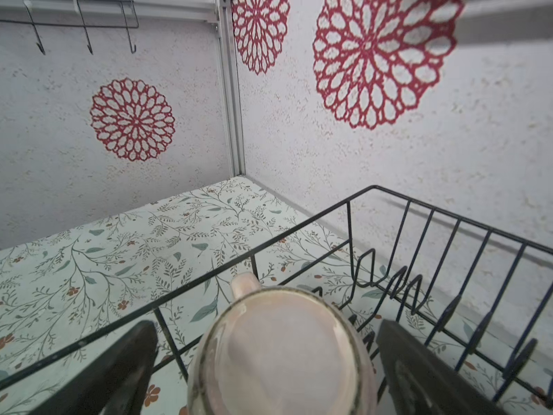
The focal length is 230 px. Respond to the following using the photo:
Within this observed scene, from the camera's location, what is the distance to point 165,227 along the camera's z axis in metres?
0.457

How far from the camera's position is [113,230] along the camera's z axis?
0.451 meters

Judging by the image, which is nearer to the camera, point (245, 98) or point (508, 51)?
point (508, 51)

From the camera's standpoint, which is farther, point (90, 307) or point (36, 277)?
point (36, 277)

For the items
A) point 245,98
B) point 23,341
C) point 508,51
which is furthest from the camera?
point 245,98

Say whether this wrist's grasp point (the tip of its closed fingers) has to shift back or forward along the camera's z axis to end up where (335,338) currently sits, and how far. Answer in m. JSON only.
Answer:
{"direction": "forward", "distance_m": 0.018}

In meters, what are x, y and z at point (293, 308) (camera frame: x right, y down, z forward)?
(0.009, 0.051, 0.128)

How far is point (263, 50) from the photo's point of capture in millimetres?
486

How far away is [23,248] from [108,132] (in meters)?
0.258

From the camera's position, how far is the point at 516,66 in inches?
8.82

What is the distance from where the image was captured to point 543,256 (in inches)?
9.68

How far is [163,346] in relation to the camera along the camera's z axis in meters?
0.261

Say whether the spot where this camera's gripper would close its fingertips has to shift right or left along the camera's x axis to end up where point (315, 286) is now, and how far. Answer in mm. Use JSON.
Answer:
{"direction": "right", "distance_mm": 58}

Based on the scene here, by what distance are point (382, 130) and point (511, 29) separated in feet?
0.483

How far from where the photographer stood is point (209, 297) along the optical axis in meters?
0.316

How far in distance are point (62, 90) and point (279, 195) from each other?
1.595 feet

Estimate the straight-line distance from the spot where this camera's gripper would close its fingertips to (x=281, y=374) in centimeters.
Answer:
2.1

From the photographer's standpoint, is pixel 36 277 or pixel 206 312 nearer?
pixel 206 312

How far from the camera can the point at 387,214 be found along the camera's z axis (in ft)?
1.237

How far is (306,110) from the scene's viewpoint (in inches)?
17.50

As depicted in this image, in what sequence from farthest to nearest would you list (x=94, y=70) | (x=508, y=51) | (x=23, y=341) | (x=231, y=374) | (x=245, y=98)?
(x=245, y=98)
(x=94, y=70)
(x=23, y=341)
(x=508, y=51)
(x=231, y=374)

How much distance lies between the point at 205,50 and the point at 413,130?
19.84 inches

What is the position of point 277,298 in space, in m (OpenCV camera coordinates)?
(0.000, 0.048, 0.133)

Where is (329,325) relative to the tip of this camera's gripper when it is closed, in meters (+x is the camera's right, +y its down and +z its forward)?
(0.031, 0.007, 0.023)

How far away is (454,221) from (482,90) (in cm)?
14.4

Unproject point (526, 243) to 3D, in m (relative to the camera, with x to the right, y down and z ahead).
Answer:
(0.224, 0.030, 0.216)

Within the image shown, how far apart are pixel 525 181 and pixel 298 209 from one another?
1.122ft
